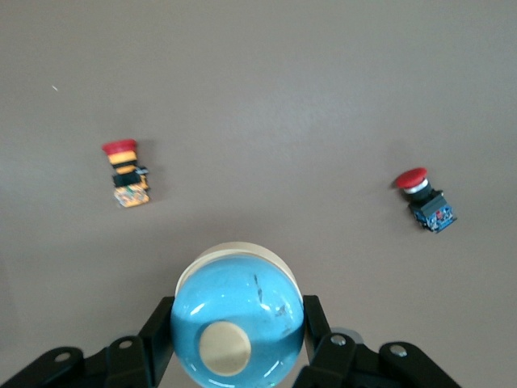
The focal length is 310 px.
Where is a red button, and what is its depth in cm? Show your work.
Pixel: (412, 178)
Edge pixels: (396, 183), (426, 173)
Apparent size = sqrt((426 - 396)^2 + (183 - 173)^2) = 32 px
Real size ≈ 3.6 cm
Depth = focal length * real size / apparent size = 310 * 3.6 / 32 = 34.9 cm
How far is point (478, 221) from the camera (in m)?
0.41
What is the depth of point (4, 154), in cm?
38.3
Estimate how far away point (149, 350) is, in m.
0.12
